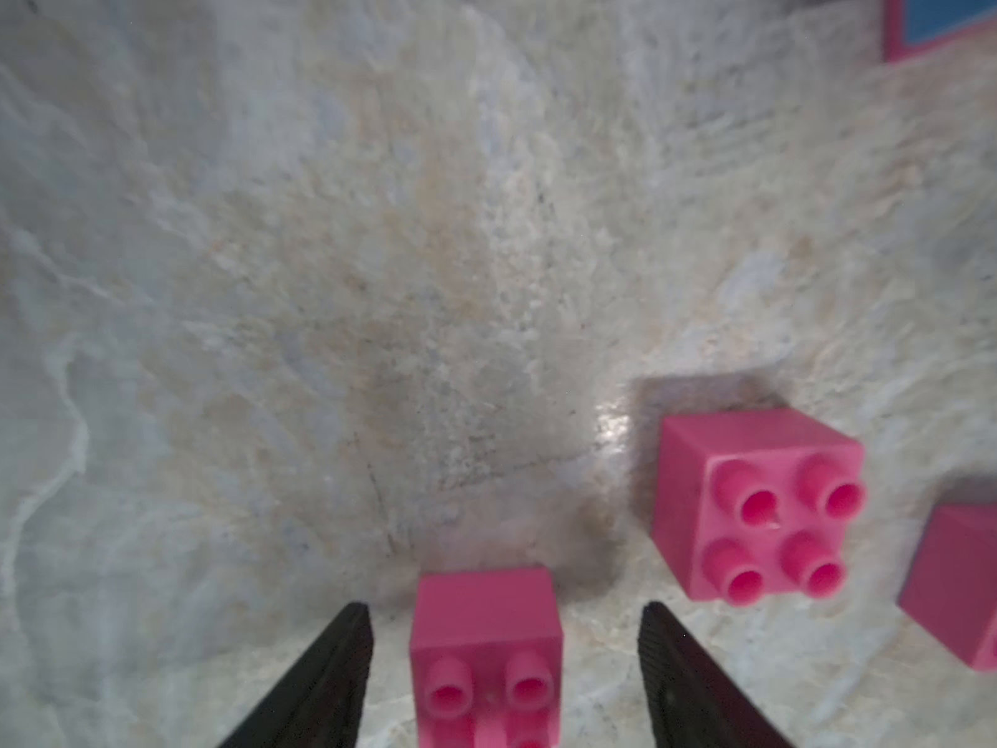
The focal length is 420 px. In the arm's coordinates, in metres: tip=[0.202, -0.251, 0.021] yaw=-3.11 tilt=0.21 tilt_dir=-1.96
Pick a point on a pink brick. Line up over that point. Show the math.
Pink brick: at (486, 653)
Going straight down, the gripper lands at: (507, 617)
Offset right in the image ≈ -0.005 m
Offset up in the image ≈ 0.002 m
Image right, in the arm's axes = (cos(yaw), sin(yaw)) = (cos(-3.11), sin(-3.11)) = (-1.000, -0.032)
Image up, in the arm's axes = (-sin(yaw), cos(yaw)) = (0.032, -1.000)
Move = offset right × image right + offset up × image up = -0.005 × (-1.000, -0.032) + 0.002 × (0.032, -1.000) = (0.005, -0.002) m
Goal = tip + move = (0.202, -0.251) + (0.005, -0.002) = (0.207, -0.253) m
Distance to move = √(0.005² + (-0.002)²) = 0.005 m
Lined up to begin with (within 0.02 m)? 0.005 < 0.02, so yes
